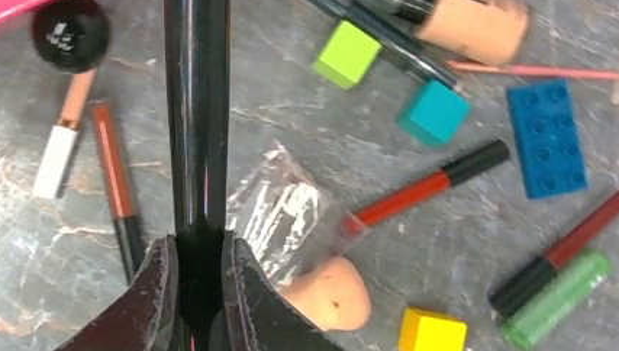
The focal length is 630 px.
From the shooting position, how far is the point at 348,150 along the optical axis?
36.3cm

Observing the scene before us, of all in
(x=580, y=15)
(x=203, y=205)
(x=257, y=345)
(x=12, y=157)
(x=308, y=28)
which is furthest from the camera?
(x=580, y=15)

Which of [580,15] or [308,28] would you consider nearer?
[308,28]

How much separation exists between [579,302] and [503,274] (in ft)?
0.15

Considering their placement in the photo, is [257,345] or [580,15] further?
[580,15]

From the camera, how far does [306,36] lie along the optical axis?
36.0 cm

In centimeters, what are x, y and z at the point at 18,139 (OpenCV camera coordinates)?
(-16.1, -2.0, 32.8)

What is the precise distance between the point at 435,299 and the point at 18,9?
0.890 feet

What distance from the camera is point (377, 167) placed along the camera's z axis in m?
0.37

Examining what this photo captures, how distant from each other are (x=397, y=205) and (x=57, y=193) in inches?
7.41

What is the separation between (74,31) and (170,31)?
0.351ft

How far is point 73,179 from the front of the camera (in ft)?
1.09

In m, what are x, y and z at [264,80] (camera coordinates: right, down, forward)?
(-0.026, -0.053, 0.354)

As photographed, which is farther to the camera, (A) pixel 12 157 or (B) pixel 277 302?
(A) pixel 12 157

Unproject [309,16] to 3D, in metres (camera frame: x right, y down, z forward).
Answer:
(-0.001, -0.090, 0.360)

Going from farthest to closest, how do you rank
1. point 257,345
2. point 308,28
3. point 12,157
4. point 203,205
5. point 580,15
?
1. point 580,15
2. point 308,28
3. point 12,157
4. point 203,205
5. point 257,345

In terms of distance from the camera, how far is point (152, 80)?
0.34m

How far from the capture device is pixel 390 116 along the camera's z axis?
0.37 metres

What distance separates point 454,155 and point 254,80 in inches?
4.80

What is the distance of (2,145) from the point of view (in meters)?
0.33

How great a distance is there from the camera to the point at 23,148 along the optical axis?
1.077 ft

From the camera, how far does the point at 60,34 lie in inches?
8.58

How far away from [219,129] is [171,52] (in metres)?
0.02
